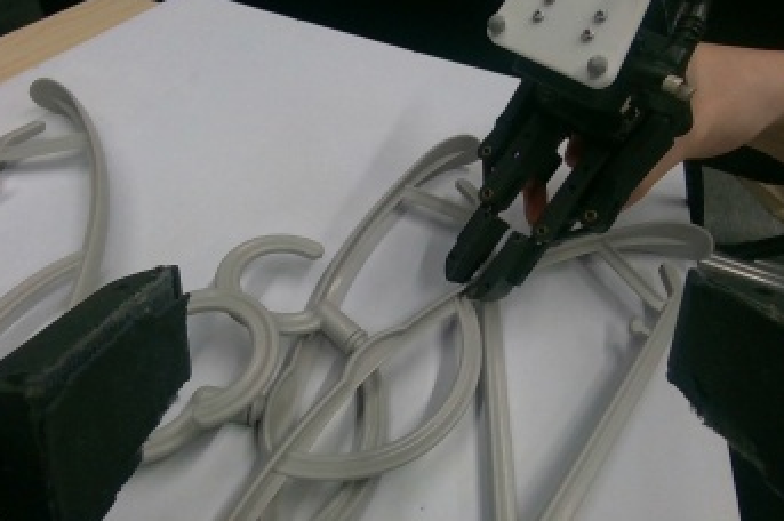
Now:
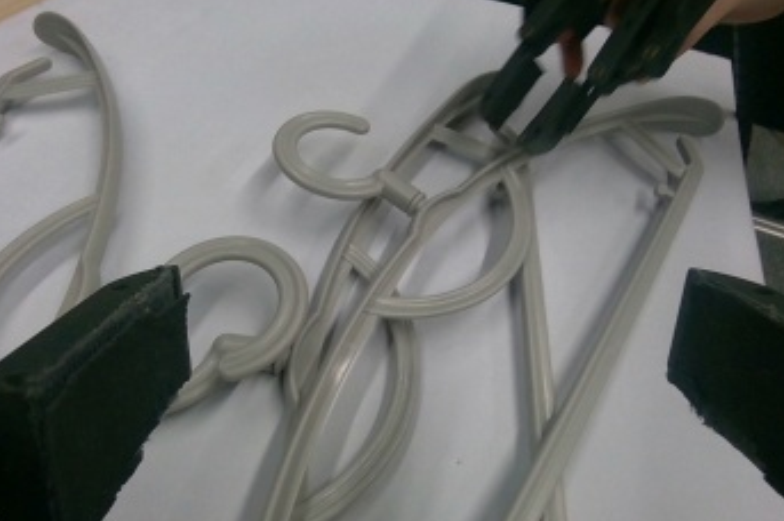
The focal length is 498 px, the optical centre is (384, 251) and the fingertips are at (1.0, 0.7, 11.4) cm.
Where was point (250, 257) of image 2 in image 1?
[227, 308]
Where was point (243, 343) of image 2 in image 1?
[219, 392]
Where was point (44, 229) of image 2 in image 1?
[34, 284]
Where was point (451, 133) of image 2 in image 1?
[421, 193]
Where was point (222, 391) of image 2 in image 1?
[198, 442]
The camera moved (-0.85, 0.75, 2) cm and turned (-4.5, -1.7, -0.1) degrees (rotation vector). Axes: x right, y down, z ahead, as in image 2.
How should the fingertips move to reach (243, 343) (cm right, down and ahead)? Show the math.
In image 1: (219, 392)
Lens distortion: small
Without the rotation = (219, 392) rotated by (4.5, 1.7, 0.1) degrees = (238, 349)
Disparity in y = 349 - 343 = 6 px, too small to triangulate
Depth by eye ≈ 20.1 cm
Right of the camera = (x - centre x) * depth / focal length = (243 - 384) * 20.1 / 498 = -5.7 cm
Down from the camera = (y - centre y) * depth / focal length = (343 - 251) * 20.1 / 498 = 3.7 cm
From the fingertips = (right, down, depth) - fingertips = (-5.7, 3.7, 20.1) - (1.0, 0.7, 11.4) = (-6.7, 3.0, 8.7) cm
Between the fingers? no
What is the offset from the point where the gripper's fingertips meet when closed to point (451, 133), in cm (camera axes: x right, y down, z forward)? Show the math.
In image 1: (421, 193)
Lens distortion: small
Without the rotation = (421, 193) rotated by (4.5, 1.7, 0.1) degrees = (437, 153)
Disparity in y = 153 - 133 = 20 px
Pixels from centre = 153 - 251 = -98 px
Depth = (focal length * move down - pixels from centre * move ahead) / disparity = (498 * 0.75 - (-98) * 2) / 20 = (373.5 - (-196)) / 20 = 569.5 / 20 = 28.5 cm
Right of the camera = (x - centre x) * depth / focal length = (451 - 384) * 28.5 / 498 = 3.8 cm
Down from the camera = (y - centre y) * depth / focal length = (133 - 251) * 28.5 / 498 = -6.8 cm
From the fingertips = (right, down, depth) - fingertips = (3.8, -6.8, 28.5) - (1.0, 0.7, 11.4) = (2.8, -7.5, 17.1) cm
Between the fingers? no
